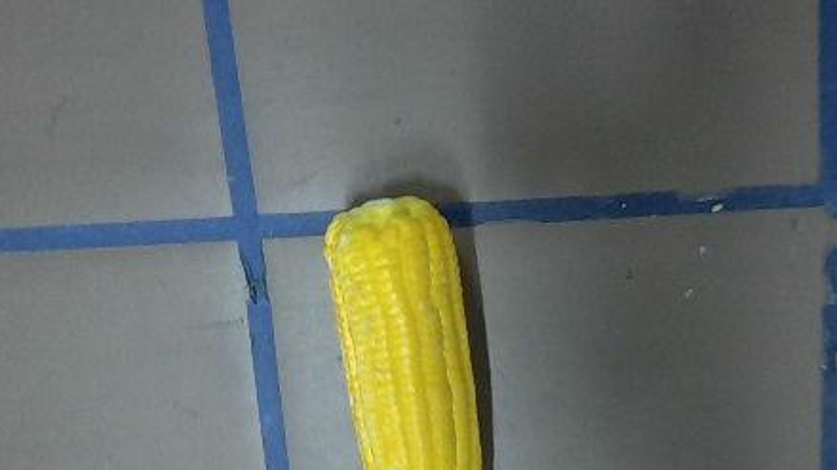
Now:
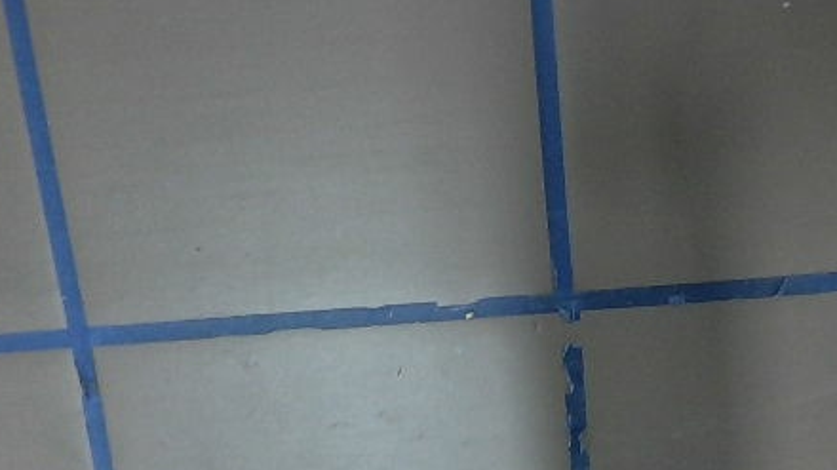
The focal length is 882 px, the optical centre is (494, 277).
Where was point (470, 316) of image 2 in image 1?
[718, 209]
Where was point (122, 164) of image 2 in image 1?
[312, 14]
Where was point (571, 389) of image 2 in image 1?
[832, 299]
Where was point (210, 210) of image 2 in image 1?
[414, 73]
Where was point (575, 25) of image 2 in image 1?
out of view
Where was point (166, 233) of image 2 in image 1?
[360, 100]
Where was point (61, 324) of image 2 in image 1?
[226, 211]
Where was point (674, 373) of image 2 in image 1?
out of view
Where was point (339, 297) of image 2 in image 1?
[563, 184]
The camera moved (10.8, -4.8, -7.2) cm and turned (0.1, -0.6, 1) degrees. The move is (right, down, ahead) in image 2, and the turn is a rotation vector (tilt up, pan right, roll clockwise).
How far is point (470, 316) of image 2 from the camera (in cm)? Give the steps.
Same point in image 1: (718, 209)
Lens distortion: small
Corrected for the turn = (718, 209) rotated by (-0.1, 0.6, -1) degrees = (727, 206)
Disparity in x = 727 - 470 = 257 px
Pixels from centre = 727 - 494 = 233 px
Depth = (focal length × move right - pixels from centre × move ahead) / disparity = (882 × 10.8 - 233 × (-7.2)) / 257 = (9525.6 - (-1677.6)) / 257 = 11203.2 / 257 = 43.6 cm
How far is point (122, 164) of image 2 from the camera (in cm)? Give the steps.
Same point in image 1: (312, 14)
Lens distortion: small
Corrected for the turn = (312, 14) rotated by (-0.1, 0.6, -1) degrees = (317, 19)
Disparity in x = 317 - 122 = 195 px
Pixels from centre = 317 - 494 = -177 px
Depth = (focal length × move right - pixels from centre × move ahead) / disparity = (882 × 10.8 - (-177) × (-7.2)) / 195 = (9525.6 - 1274.4) / 195 = 8251.2 / 195 = 42.3 cm
